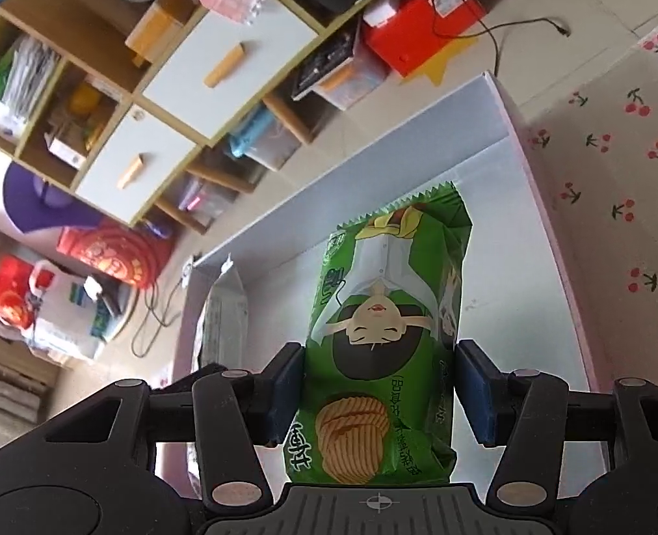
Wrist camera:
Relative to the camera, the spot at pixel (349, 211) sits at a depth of 29.8 centimetres.
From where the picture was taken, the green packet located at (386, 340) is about 11.8 centimetres away.
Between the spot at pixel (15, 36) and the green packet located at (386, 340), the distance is 118.2 centimetres.
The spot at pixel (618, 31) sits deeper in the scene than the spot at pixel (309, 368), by 45.6 centimetres.
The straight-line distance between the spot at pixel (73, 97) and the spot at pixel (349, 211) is 114.4 centimetres.
